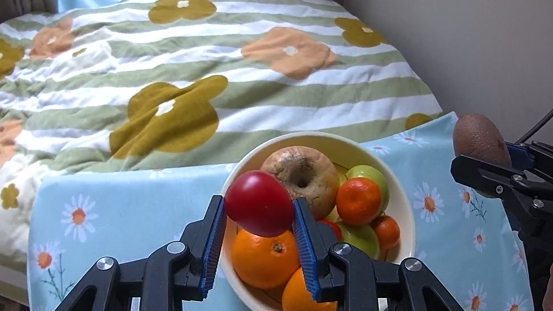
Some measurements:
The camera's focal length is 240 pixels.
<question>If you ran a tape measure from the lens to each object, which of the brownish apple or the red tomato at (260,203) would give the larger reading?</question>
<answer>The brownish apple</answer>
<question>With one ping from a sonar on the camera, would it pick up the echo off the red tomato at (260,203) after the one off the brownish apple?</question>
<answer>No</answer>
